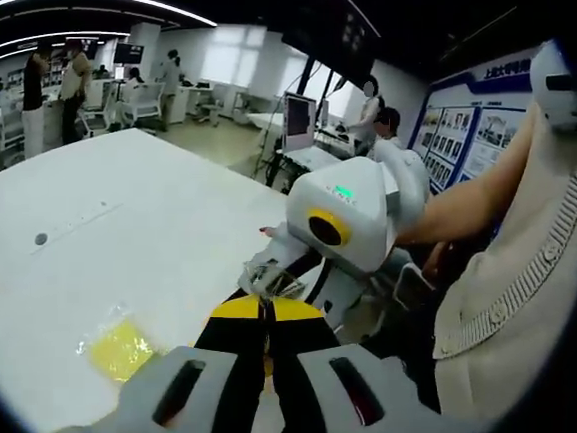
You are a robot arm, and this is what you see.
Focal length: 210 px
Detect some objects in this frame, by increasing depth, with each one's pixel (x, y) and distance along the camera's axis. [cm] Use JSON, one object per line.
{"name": "computer monitor", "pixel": [299, 110], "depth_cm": 86.0}
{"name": "computer monitor", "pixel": [125, 53], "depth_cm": 223.2}
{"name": "computer monitor", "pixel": [119, 72], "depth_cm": 239.2}
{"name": "white office chair", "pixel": [144, 104], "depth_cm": 246.6}
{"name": "white office chair", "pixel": [212, 109], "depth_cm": 422.1}

